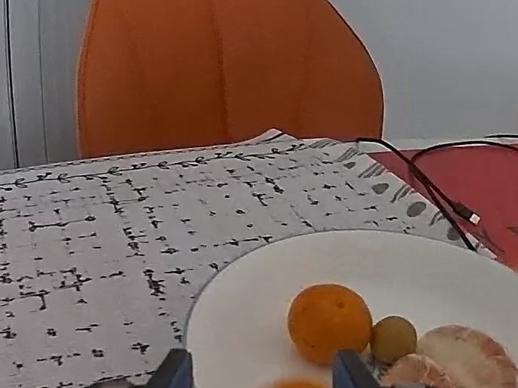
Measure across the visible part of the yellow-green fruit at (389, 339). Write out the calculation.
Actual size ~ 2.5 cm
Edge pixels: (372, 349), (414, 327)
Size in pixels = sqrt((414 - 372)**2 + (349 - 327)**2) = 47 px
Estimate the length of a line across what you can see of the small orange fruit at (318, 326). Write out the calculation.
Actual size ~ 4.0 cm
Edge pixels: (292, 338), (365, 305)
Size in pixels = sqrt((365 - 292)**2 + (338 - 305)**2) = 80 px
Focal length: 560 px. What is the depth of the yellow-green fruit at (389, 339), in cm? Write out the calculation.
Depth = focal length * actual size / size in pixels = 560 * 2.5 / 47 = 29.8 cm
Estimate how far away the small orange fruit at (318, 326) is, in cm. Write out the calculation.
Depth = focal length * actual size / size in pixels = 560 * 4.0 / 80 = 28.0 cm
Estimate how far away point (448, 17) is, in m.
1.058
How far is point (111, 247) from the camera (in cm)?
37.2
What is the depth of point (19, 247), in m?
0.360
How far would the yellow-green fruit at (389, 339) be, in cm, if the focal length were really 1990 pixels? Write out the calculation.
Depth = focal length * actual size / size in pixels = 1990 * 2.5 / 47 = 105.9 cm
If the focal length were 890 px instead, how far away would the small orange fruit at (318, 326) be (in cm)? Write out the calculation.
Depth = focal length * actual size / size in pixels = 890 * 4.0 / 80 = 44.5 cm
